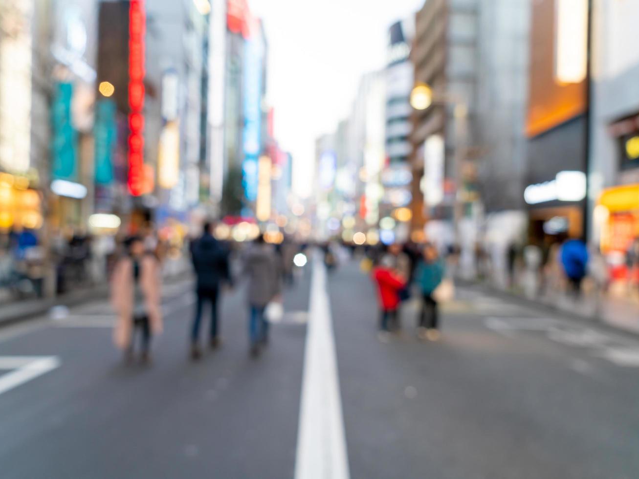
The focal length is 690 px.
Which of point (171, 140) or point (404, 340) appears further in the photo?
point (171, 140)

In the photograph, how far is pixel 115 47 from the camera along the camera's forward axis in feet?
143

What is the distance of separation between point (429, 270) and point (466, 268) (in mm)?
28596

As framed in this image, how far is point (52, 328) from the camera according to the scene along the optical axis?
500 inches

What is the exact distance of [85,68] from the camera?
1373 inches

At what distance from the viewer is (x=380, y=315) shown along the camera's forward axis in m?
13.1

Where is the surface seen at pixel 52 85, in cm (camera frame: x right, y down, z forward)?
(-777, -448, 2014)

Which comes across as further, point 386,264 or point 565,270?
point 565,270

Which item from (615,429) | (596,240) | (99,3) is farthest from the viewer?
(99,3)

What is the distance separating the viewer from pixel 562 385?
8.06m

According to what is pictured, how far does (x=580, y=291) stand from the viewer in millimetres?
19878

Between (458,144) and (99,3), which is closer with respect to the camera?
(458,144)

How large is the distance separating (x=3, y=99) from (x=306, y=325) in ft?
60.9

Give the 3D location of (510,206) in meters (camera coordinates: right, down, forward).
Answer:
(11.42, -1.94, 41.46)

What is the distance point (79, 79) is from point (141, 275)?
92.7ft

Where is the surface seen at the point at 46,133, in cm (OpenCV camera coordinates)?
(-868, -337, 2201)

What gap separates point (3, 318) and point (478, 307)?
11731 mm

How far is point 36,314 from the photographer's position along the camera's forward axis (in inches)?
566

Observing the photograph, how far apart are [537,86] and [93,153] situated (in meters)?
24.0

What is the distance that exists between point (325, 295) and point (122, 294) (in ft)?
43.0

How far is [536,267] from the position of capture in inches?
904

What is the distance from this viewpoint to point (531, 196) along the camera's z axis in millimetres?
36113

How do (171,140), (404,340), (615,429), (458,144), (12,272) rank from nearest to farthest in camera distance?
1. (615,429)
2. (404,340)
3. (12,272)
4. (458,144)
5. (171,140)
